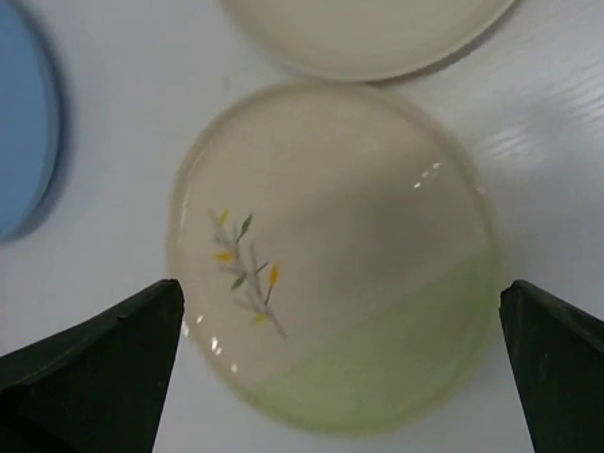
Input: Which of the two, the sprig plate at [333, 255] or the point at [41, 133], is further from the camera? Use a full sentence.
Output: Depth comparison of the sprig plate at [333, 255] and the point at [41, 133]: the farther is the point at [41, 133].
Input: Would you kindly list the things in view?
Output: Decorated plate, beige round item, blue round item, gripper fingers
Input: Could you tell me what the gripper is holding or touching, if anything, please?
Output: The gripper doesn't appear to be holding anything; its fingers are open on either side of the view.
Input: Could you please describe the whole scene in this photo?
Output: The view looks down on a pale surface, with a round beige and green plate decorated with a leafy sprig in the middle. Part of another light beige round item shows at the top, and part of a blue round item shows at the left edge. Two dark gripper fingers reach in from the lower corners.
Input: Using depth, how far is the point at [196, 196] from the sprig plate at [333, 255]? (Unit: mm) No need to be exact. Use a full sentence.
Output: The sprig plate at [333, 255] lies at a distance from the point at [196, 196] of about 99 millimetres.
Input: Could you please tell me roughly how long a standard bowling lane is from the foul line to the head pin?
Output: A standard bowling lane is about 60 feet, or roughly 18.3 metres, from the foul line to the head pin.
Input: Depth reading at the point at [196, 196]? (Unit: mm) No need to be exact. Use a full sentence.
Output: The estimated depth of the point at [196, 196] from the camera is 347 millimetres.
